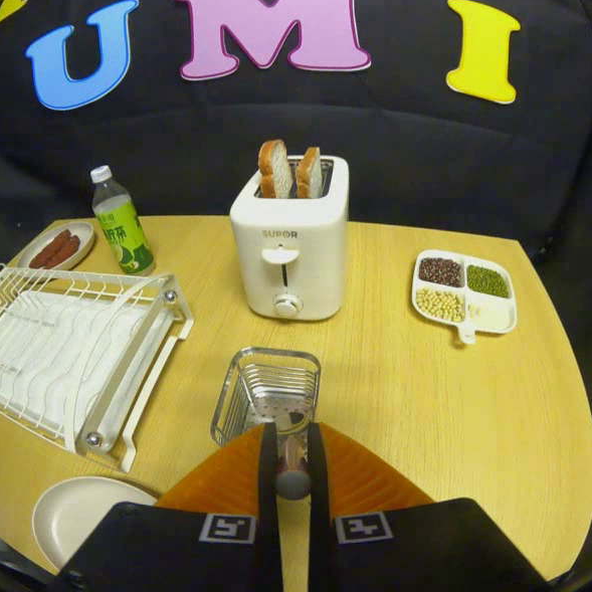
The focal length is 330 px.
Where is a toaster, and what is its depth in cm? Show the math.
Position in the image: (289, 229)
Edges: (233, 235), (346, 238)
Size in the image = √((346 - 233)² + (238 - 235)²) = 113 px
Real size ≈ 11.2 cm
Depth = focal length · real size / size in the image = 330 · 11.2 / 113 = 32.7 cm
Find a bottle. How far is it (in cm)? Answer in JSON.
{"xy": [111, 202], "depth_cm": 38.1}
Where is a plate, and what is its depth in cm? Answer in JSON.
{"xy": [74, 504], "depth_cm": 20.5}
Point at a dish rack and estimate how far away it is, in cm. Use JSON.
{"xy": [57, 345], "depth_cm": 37.4}
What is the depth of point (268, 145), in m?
0.336
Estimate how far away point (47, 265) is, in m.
0.497
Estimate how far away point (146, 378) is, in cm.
34.1
